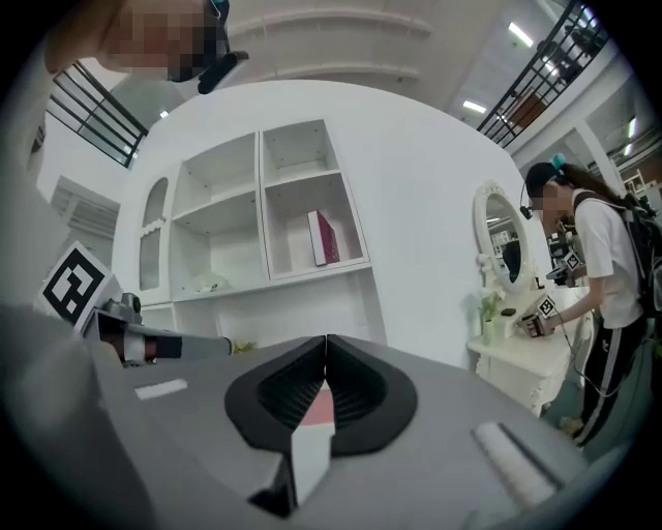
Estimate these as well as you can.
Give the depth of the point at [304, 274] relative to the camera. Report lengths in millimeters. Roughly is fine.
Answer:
421 mm
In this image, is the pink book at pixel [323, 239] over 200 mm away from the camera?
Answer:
yes
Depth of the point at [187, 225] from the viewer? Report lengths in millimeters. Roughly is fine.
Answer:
515 mm
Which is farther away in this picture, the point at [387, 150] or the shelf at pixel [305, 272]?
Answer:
the point at [387, 150]
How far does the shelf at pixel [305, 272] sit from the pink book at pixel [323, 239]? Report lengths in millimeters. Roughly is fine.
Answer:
104 mm
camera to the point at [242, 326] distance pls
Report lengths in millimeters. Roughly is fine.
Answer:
619 mm
